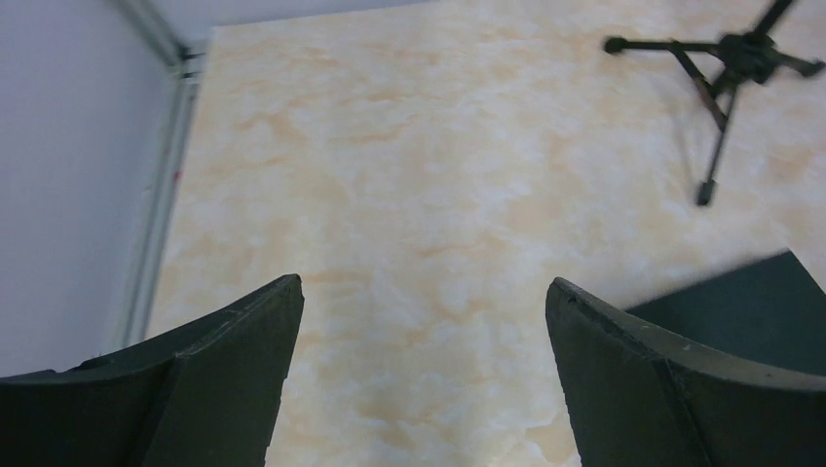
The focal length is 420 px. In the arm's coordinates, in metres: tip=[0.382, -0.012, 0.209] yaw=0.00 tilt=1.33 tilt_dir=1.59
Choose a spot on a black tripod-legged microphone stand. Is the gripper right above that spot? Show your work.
Black tripod-legged microphone stand: at (747, 53)
Going straight down, the gripper lands at: (445, 370)
Gap right in the picture ≈ 0.246 m
Gap up in the picture ≈ 0.222 m
Picture right, in the arm's axes = (cos(yaw), sin(yaw)) = (cos(0.00), sin(0.00)) = (1.000, 0.000)
Picture up, in the arm's axes = (-sin(yaw), cos(yaw)) = (0.000, 1.000)
Move = gap right × picture right + gap up × picture up = 0.246 × (1.000, 0.000) + 0.222 × (0.000, 1.000) = (0.246, 0.222) m
Target = tip + move = (0.382, -0.012) + (0.246, 0.222) = (0.628, 0.210) m
Length of the move = √(0.246² + 0.222²) = 0.331 m
Lined up (within 0.02 m)? 0.331 ≥ 0.02, so no
